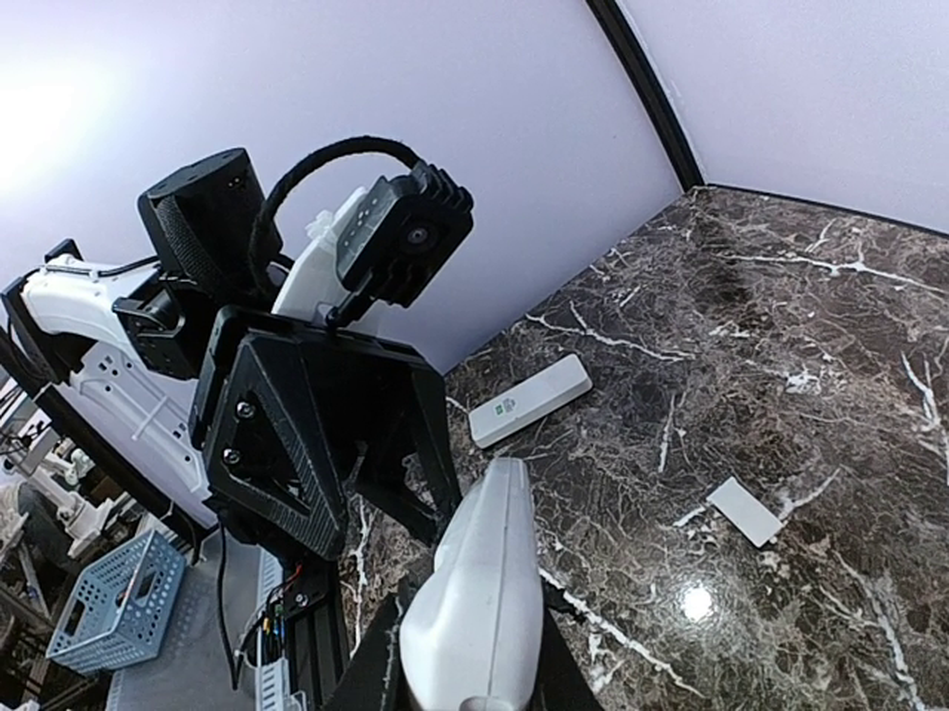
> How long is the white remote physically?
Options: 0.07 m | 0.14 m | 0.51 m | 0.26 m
0.14 m
